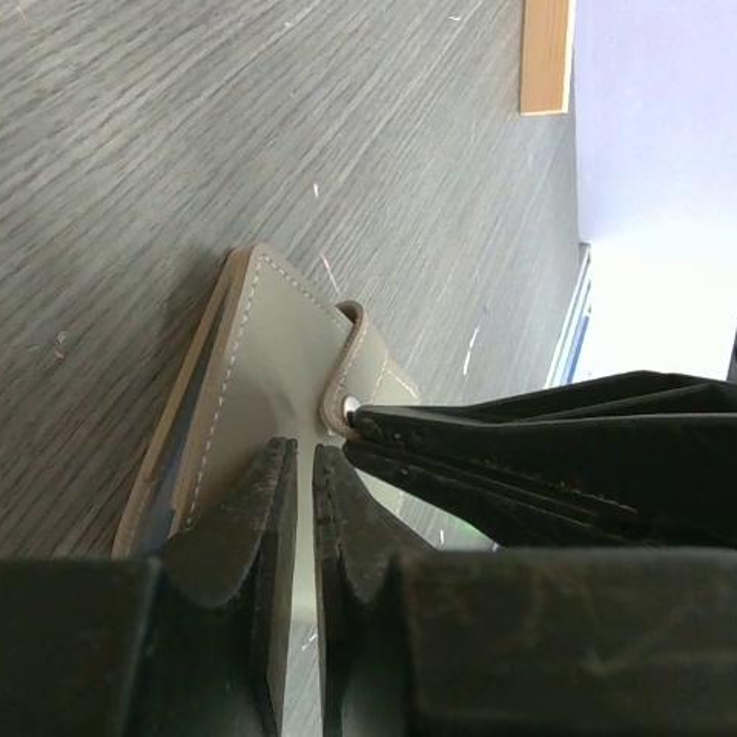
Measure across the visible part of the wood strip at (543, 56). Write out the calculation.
Physical span ≈ 2.5 cm
Edges: (522, 56), (571, 58)
Span in the image = √((571 - 522)² + (58 - 56)²) = 49 px
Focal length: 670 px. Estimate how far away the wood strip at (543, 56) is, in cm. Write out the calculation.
Depth = focal length · physical span / span in the image = 670 · 2.5 / 49 = 34.2 cm
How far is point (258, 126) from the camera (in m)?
0.157
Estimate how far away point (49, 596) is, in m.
0.033
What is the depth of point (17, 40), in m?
0.101
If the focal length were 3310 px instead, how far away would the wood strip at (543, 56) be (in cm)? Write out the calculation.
Depth = focal length · physical span / span in the image = 3310 · 2.5 / 49 = 168.9 cm
